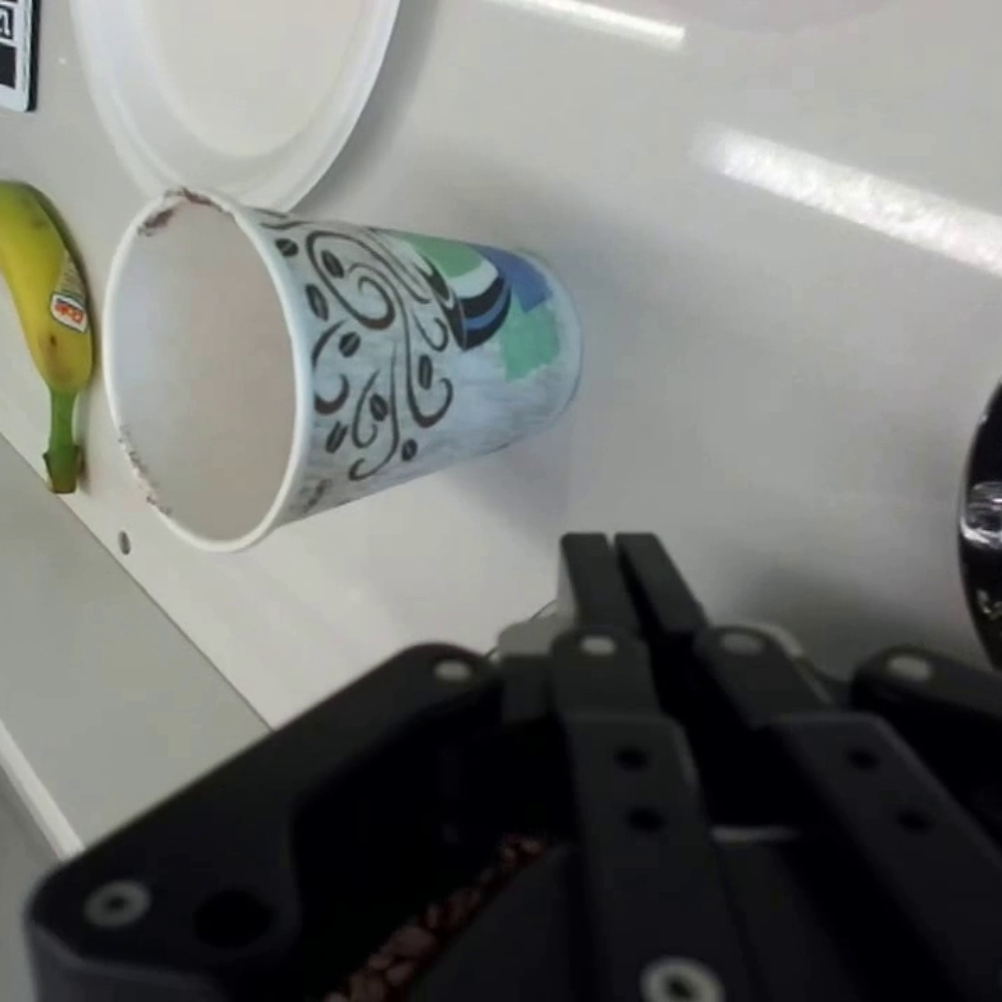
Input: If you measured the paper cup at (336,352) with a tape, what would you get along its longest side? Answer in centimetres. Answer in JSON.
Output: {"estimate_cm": 11.7}
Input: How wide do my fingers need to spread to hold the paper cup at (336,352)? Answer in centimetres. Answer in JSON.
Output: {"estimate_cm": 6.8}
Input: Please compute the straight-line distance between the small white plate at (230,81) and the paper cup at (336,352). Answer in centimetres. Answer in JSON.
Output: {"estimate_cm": 23.1}
